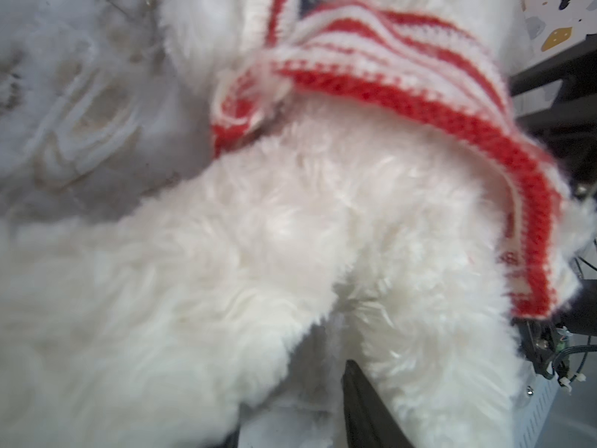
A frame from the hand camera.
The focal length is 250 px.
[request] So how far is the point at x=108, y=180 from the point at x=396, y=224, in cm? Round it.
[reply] 11 cm.
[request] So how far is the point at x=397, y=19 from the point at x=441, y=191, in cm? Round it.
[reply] 5 cm.
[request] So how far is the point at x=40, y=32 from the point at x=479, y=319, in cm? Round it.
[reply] 19 cm.
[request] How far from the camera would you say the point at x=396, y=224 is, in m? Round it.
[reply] 0.08 m.
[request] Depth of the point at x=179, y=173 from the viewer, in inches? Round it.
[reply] 5 in.
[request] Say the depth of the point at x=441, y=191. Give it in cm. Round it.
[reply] 8 cm.
